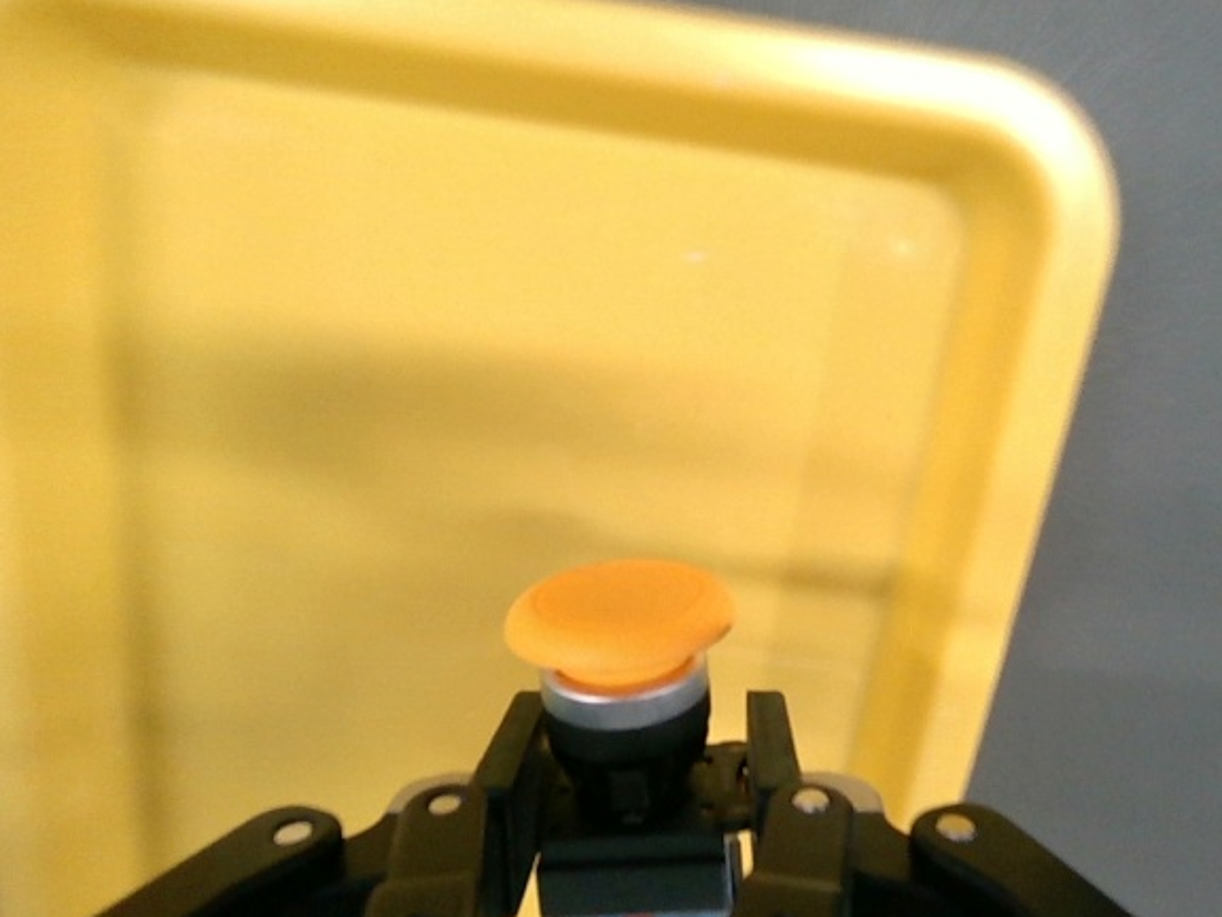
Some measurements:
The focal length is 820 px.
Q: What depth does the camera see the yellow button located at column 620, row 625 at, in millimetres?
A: About 137 millimetres.
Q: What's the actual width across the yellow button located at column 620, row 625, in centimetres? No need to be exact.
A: 4 centimetres, roughly.
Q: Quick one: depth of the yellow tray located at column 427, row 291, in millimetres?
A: That's 215 millimetres.
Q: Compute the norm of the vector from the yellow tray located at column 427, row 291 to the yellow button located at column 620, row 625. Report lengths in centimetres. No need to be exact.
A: My estimate is 12 centimetres.
